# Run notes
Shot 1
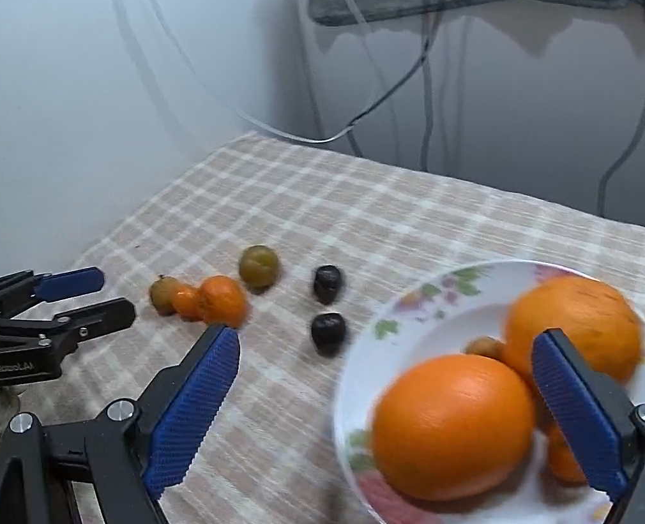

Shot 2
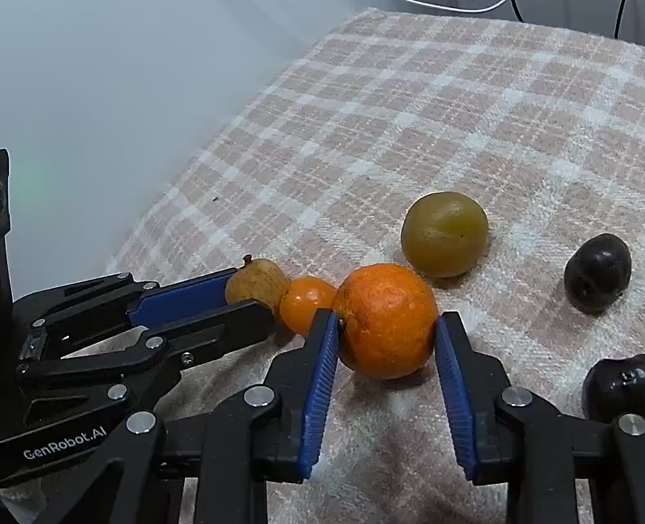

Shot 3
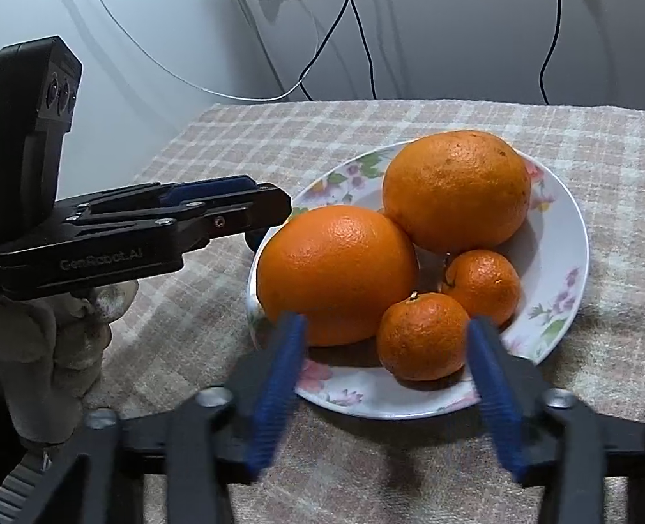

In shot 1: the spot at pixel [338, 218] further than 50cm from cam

No.

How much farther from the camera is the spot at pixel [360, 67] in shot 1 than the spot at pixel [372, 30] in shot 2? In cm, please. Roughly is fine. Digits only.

23

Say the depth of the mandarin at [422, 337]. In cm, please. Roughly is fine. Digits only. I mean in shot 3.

14

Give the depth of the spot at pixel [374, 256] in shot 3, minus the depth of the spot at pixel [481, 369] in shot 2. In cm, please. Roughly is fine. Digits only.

8

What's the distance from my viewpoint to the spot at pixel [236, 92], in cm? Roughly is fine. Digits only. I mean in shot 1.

51

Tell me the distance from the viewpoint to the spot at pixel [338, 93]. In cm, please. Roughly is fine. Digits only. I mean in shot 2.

26

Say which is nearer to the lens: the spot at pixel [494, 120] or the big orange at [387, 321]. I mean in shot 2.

big orange at [387, 321]

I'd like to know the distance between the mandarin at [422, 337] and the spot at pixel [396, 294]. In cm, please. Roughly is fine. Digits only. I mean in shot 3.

3

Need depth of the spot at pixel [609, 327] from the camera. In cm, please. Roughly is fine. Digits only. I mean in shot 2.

11

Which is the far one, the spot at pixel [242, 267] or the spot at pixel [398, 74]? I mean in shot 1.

spot at pixel [398, 74]

